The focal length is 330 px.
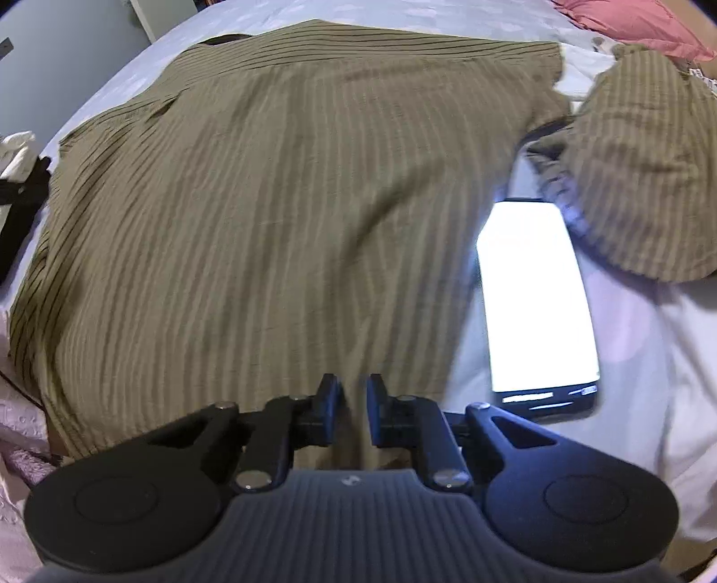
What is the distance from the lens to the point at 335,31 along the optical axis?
1.289 feet

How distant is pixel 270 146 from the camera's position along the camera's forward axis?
30.3 centimetres

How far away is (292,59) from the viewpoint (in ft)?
1.271

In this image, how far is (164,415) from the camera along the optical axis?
0.198 meters

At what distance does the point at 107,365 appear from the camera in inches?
8.62

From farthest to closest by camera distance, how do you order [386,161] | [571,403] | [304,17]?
[304,17] → [386,161] → [571,403]

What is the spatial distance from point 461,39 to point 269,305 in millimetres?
467

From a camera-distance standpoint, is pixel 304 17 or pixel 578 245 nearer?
pixel 578 245

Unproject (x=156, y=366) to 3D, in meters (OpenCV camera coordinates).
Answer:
(-0.149, 0.055, 0.213)

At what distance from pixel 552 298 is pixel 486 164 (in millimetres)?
133

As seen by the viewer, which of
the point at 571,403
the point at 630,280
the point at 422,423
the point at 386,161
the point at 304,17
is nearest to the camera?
the point at 422,423

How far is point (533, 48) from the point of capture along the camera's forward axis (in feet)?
1.088

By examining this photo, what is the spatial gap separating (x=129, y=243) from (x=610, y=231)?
1.360 ft

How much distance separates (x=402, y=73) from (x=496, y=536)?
443 millimetres

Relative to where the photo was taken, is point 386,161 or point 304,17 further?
point 304,17

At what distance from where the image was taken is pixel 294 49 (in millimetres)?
389

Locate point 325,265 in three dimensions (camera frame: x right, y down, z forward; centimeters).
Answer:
(-2.3, -1.8, 23.1)

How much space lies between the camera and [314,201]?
0.260 meters

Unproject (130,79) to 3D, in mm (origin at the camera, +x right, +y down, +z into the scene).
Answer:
(-615, -584, 619)

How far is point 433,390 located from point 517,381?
0.050 meters

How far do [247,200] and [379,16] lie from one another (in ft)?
1.806

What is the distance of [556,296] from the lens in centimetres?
19.3

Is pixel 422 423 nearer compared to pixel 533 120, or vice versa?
pixel 422 423
